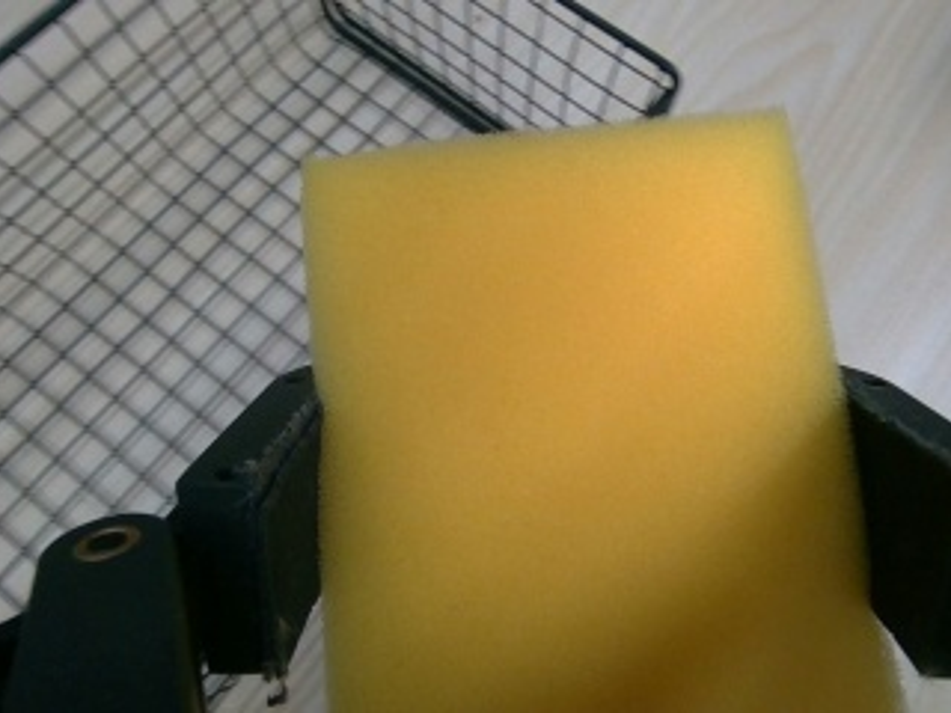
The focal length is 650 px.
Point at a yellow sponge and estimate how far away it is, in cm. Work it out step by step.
Location: (578, 432)
Opposite edges: (325, 443), (844, 411)
Span in pixels = sqrt((844 - 325)**2 + (443 - 411)**2) = 520 px
True span ~ 6.8 cm
Depth = focal length * true span / span in pixels = 650 * 6.8 / 520 = 8.5 cm
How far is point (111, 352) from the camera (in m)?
0.224
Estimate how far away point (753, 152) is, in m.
0.089
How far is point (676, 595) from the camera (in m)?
0.079
